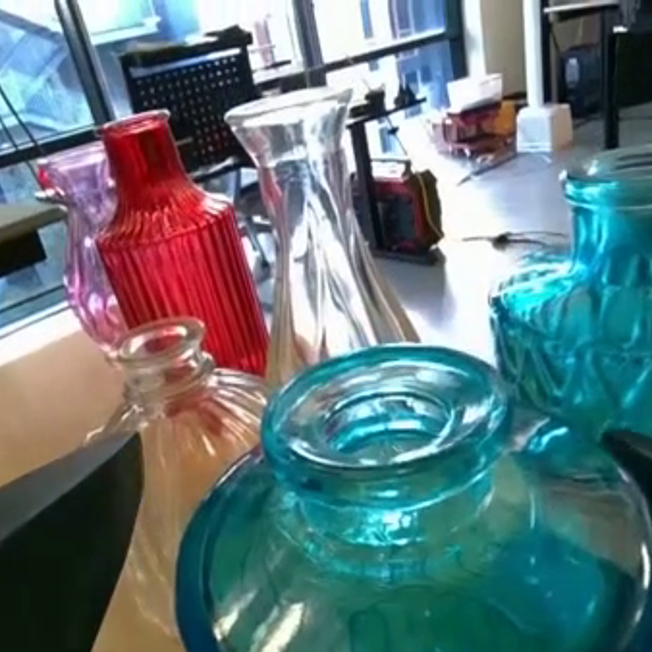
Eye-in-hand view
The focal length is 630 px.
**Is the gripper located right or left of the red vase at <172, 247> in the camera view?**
right

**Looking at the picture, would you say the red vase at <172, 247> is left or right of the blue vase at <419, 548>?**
left

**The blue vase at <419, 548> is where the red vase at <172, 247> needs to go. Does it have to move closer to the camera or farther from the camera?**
closer

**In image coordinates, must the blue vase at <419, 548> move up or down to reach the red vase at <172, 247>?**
up

